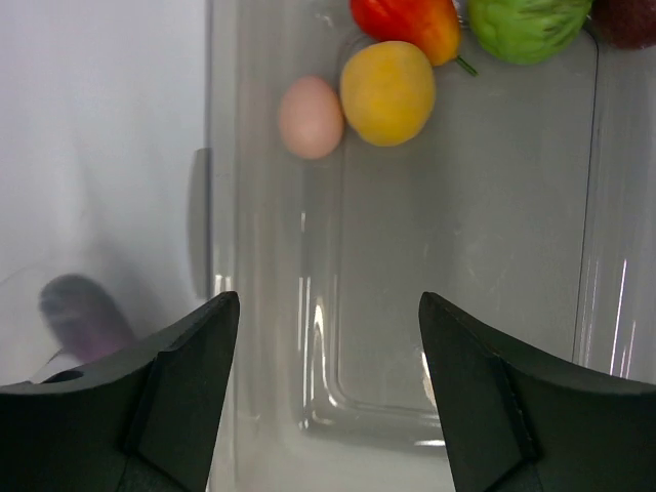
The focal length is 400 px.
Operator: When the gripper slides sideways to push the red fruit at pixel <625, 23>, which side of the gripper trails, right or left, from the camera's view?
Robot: left
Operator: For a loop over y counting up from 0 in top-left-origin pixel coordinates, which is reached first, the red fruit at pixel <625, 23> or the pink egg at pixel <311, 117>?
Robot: the red fruit
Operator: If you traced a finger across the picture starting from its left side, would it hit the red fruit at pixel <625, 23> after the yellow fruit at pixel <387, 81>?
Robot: yes
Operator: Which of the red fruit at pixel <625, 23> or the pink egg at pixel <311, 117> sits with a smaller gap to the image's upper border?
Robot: the red fruit
